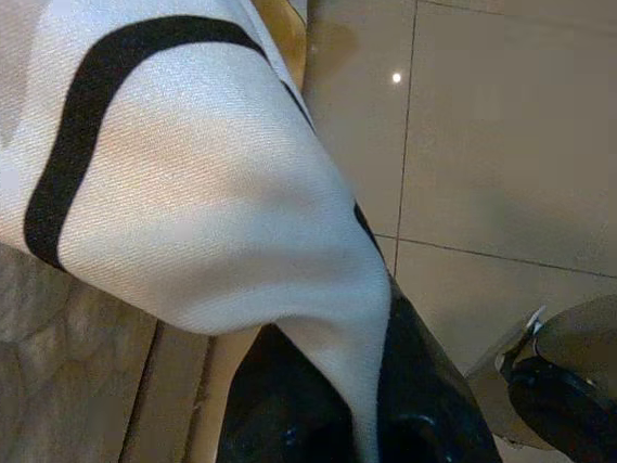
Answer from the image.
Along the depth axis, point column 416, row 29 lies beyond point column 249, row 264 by eighty-four centimetres.
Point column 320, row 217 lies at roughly six centimetres from the camera.
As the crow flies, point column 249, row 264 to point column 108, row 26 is four centimetres.
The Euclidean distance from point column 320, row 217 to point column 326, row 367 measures two centimetres.
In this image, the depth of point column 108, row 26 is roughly six centimetres.
